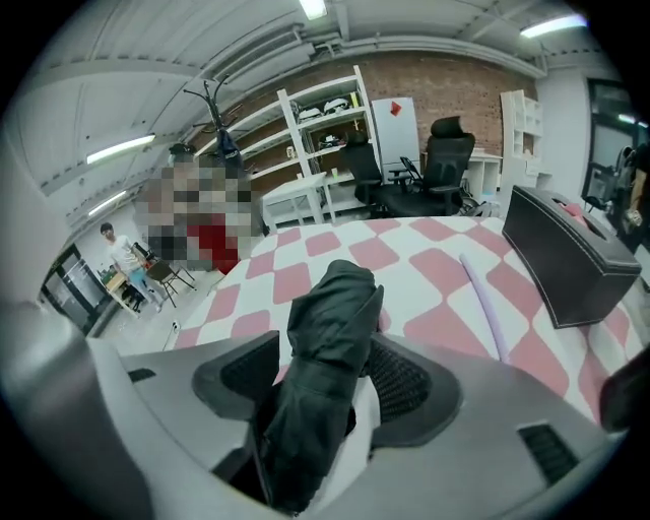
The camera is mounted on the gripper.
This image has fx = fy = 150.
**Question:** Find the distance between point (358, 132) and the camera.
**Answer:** Roughly 5.0 ft.

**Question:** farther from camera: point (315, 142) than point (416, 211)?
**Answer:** Yes.

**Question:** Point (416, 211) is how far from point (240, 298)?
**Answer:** Roughly 4.1 ft.

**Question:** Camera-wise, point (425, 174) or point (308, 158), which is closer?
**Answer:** Point (425, 174).

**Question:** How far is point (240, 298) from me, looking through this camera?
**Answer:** Roughly 0.8 ft.

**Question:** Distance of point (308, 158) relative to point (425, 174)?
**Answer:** Roughly 5.2 ft.

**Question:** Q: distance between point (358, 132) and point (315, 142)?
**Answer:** Roughly 3.4 ft.

